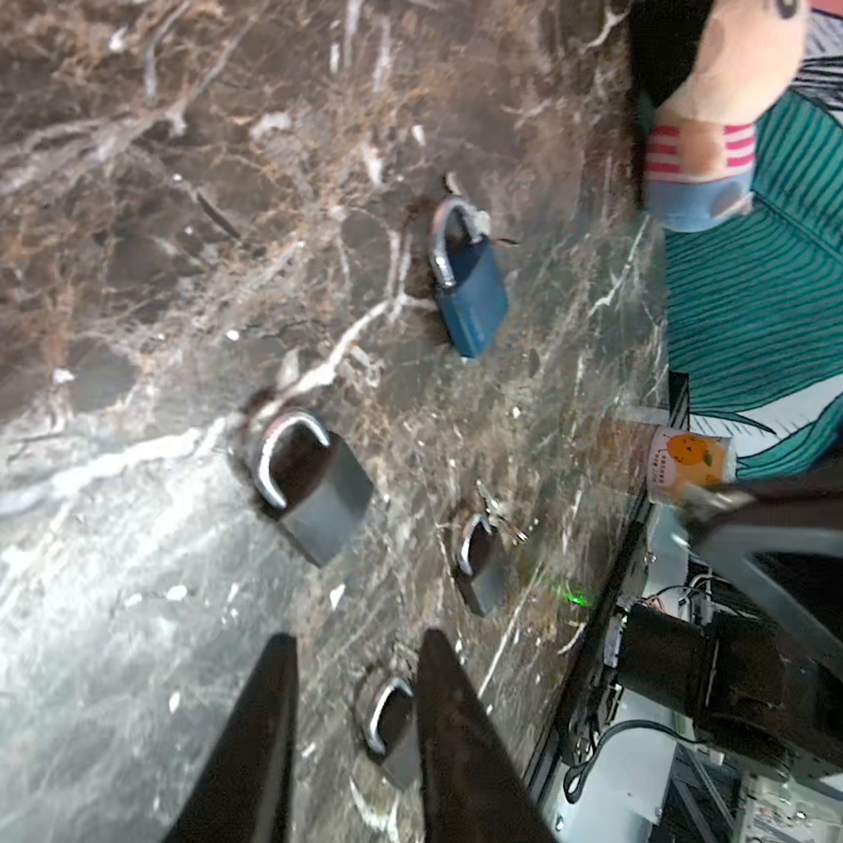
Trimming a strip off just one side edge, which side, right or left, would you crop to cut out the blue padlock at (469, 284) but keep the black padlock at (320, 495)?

right

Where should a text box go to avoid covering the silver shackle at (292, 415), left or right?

right

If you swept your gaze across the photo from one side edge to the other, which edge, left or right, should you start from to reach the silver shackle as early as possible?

left

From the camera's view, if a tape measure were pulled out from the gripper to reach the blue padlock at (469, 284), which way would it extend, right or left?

right

